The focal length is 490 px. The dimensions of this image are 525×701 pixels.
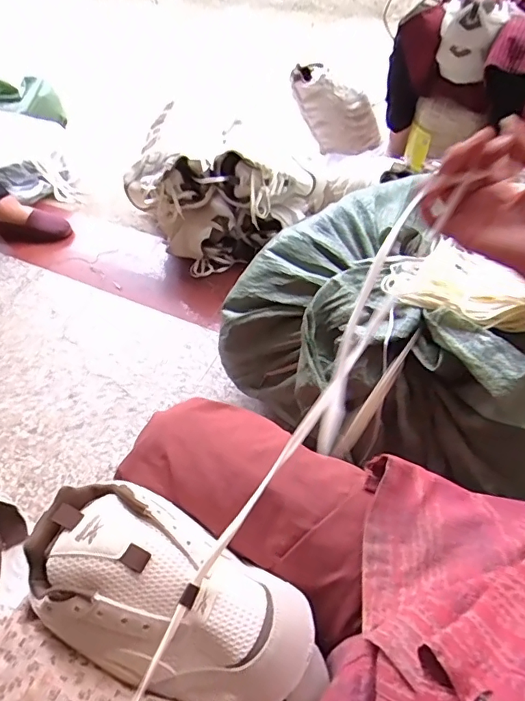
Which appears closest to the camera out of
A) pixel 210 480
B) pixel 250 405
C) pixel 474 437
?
pixel 210 480

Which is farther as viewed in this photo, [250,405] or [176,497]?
[250,405]

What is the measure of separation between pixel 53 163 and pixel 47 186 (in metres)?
0.077

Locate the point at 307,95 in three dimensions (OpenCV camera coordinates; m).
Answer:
(0.140, -0.789, 1.509)

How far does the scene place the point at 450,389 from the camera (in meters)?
0.682

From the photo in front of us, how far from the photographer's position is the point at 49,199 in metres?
1.450

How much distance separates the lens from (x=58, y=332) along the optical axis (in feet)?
3.700

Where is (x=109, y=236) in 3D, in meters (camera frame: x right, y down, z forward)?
(-0.419, -0.314, 1.327)

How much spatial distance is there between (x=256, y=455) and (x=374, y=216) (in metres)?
0.512

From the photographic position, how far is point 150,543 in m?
0.369

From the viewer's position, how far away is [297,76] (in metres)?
1.482

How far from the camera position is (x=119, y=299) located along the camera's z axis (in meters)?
1.172

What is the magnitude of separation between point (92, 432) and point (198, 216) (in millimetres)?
535

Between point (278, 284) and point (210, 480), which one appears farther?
point (278, 284)

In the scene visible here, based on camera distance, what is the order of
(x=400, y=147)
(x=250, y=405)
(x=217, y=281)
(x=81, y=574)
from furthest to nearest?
(x=400, y=147) > (x=217, y=281) > (x=250, y=405) > (x=81, y=574)

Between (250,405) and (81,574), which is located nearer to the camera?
(81,574)

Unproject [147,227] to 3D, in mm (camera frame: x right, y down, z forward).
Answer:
(-317, -338, 1335)

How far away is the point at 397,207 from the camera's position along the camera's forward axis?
840mm

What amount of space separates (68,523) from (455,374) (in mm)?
522

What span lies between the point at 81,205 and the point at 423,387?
46.63 inches

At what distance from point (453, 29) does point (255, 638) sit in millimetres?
1274

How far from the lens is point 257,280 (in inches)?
31.02

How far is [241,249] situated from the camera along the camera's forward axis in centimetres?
119.3
